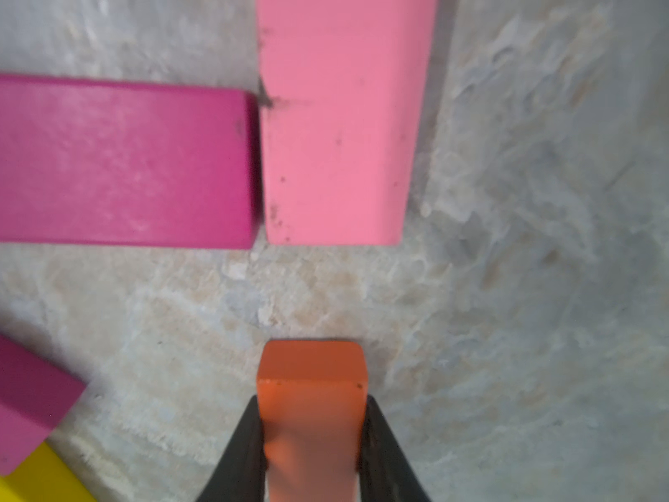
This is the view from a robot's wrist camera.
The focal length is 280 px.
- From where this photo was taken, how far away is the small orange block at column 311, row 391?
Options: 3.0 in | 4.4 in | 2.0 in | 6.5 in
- 3.0 in
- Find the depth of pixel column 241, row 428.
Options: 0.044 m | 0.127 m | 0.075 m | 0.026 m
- 0.075 m
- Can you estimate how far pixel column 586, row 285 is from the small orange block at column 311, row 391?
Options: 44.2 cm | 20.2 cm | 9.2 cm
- 9.2 cm
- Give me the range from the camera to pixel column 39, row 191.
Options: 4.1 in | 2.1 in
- 2.1 in
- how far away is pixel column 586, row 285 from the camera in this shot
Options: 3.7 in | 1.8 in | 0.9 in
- 3.7 in
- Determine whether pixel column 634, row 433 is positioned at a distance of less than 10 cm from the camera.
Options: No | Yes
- No
